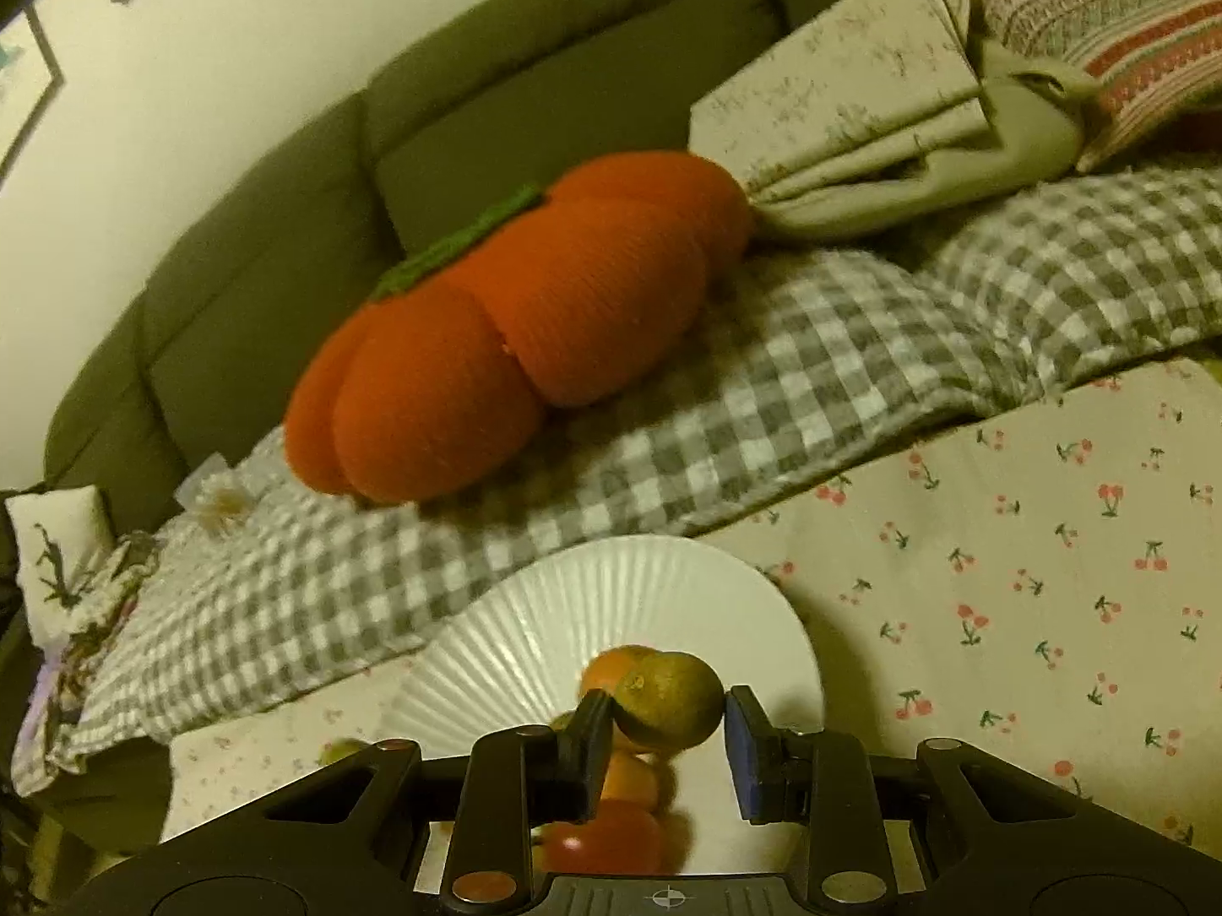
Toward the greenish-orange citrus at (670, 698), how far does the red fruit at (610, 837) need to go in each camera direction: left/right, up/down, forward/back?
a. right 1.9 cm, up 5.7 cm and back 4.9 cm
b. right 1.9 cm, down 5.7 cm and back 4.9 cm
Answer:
a. right 1.9 cm, up 5.7 cm and back 4.9 cm
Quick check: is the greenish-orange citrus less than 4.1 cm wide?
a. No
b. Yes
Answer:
b. Yes
